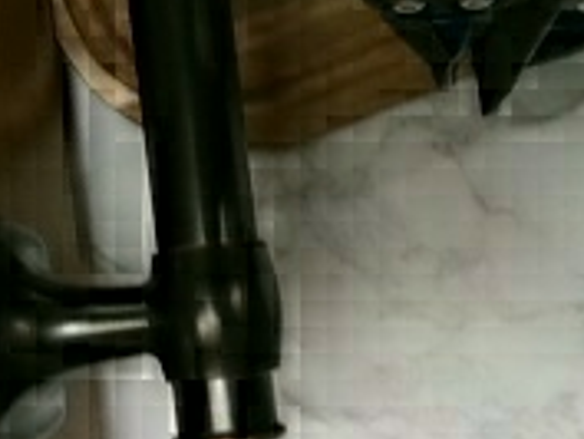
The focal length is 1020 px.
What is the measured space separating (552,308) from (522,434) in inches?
1.38

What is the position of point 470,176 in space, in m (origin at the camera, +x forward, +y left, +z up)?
(0.281, -0.049, 0.012)

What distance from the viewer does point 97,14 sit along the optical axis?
0.285 meters

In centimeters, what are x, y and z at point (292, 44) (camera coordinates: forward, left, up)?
(27.7, 0.0, 4.7)

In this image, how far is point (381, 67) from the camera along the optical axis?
0.275m

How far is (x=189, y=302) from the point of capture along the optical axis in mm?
206

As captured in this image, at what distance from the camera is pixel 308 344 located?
287 millimetres

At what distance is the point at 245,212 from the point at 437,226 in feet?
0.280

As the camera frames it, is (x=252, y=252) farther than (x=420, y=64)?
No

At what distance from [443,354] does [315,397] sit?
38mm

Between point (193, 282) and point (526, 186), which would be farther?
point (526, 186)

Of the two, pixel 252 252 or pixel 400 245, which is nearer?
pixel 252 252

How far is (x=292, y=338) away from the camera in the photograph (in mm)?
287

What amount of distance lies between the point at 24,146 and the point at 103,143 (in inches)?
1.58

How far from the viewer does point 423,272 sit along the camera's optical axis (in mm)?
282

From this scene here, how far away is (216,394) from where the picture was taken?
0.203 m

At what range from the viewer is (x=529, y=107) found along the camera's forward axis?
0.917ft

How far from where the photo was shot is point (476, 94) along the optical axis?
0.282 meters

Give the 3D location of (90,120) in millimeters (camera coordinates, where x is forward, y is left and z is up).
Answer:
(293, 58, 28)

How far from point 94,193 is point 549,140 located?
12.9 centimetres

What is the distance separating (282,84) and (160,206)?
0.078 m
